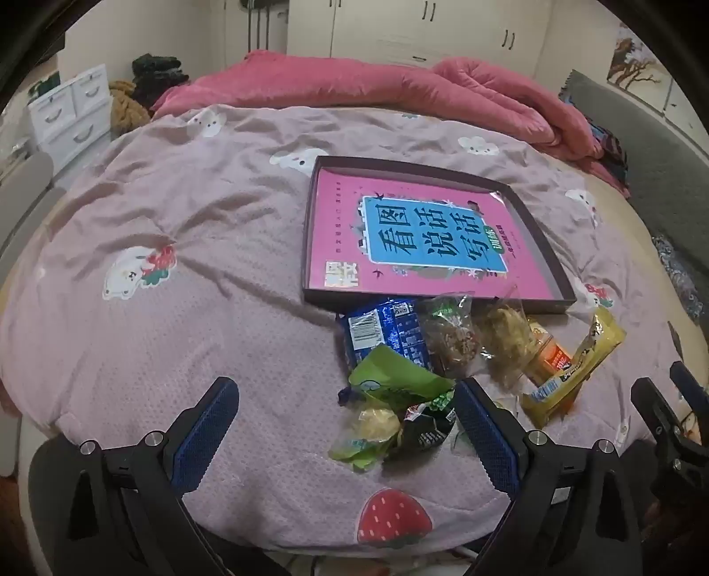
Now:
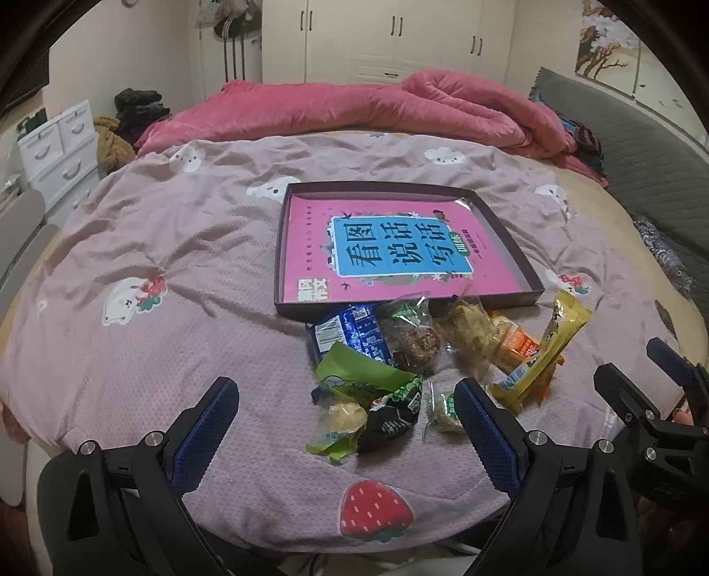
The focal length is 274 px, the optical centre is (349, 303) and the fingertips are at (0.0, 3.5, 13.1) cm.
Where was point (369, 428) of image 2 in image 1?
[404, 439]
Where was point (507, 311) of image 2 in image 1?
[538, 317]
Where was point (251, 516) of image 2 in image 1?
[261, 521]
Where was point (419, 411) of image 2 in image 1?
[454, 421]
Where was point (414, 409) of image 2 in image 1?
[452, 420]
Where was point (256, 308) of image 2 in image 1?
[279, 291]
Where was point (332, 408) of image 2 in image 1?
[363, 413]
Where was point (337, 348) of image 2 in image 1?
[379, 349]
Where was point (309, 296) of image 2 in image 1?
[338, 281]
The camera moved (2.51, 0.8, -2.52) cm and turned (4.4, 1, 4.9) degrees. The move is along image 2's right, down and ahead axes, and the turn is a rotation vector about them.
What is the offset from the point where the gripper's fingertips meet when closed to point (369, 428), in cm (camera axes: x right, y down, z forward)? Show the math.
In image 1: (404, 439)
Lens distortion: too large to triangulate
Estimated depth ≈ 16.5 cm
Right of the camera ≈ 1.3 cm
Down from the camera ≈ 8.1 cm
Offset = (right, down, depth) - fingertips = (1.3, 8.1, 16.5) - (0.0, 3.5, 13.1) = (1.3, 4.6, 3.4) cm
Would closing now pinch that exact spot? no
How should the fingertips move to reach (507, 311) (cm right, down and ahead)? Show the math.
In image 1: (538, 317)
Lens distortion: too large to triangulate
Estimated depth ≈ 27.7 cm
Right of the camera ≈ 18.2 cm
Down from the camera ≈ 0.9 cm
Offset = (right, down, depth) - fingertips = (18.2, 0.9, 27.7) - (0.0, 3.5, 13.1) = (18.2, -2.6, 14.6) cm
Would closing now pinch that exact spot? no
